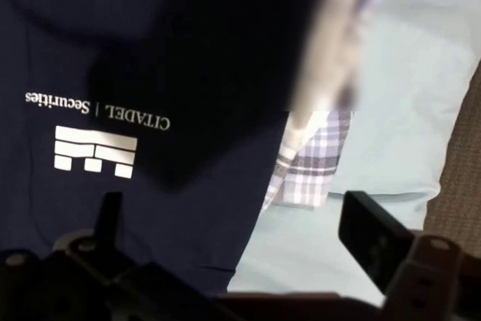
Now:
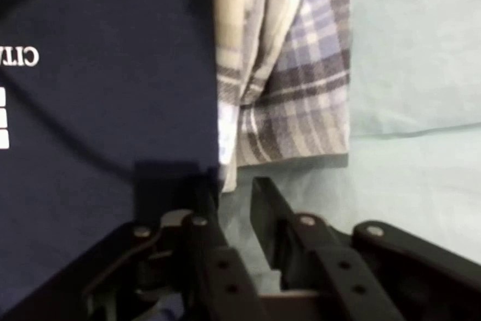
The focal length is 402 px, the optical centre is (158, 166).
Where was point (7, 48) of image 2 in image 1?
[149, 115]
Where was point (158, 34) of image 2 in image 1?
[252, 133]
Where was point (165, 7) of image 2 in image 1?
[262, 119]
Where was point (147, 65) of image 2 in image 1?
[239, 148]
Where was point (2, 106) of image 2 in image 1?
[133, 150]
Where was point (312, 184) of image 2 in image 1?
[292, 217]
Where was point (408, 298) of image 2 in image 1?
on the gripper
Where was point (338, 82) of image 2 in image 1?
[330, 172]
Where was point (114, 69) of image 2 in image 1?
[218, 146]
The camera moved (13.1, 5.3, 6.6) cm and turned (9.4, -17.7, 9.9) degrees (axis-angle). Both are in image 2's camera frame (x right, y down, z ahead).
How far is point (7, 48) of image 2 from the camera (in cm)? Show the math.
Match in image 1: (149, 115)
Lens distortion: small
Corrected for the turn = (149, 115) rotated by (-9.4, 17.7, -9.9) degrees = (272, 172)
Parallax in x = 272 − 7 = 265 px
Pixels from centre = 272 − 158 = 114 px
Depth = (focal length × move right − pixels from centre × move ahead) / parallax = (402 × 13.1 − 114 × 6.6) / 265 = (5266.2 − 752.4) / 265 = 4513.8 / 265 = 17.0 cm
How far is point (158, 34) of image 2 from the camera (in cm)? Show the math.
Match in image 1: (252, 133)
Lens distortion: small
Corrected for the turn = (252, 133) rotated by (-9.4, 17.7, -9.9) degrees = (395, 170)
Parallax in x = 395 − 158 = 237 px
Pixels from centre = 395 − 158 = 237 px
Depth = (focal length × move right − pixels from centre × move ahead) / parallax = (402 × 13.1 − 237 × 6.6) / 237 = (5266.2 − 1564.2) / 237 = 3702 / 237 = 15.6 cm
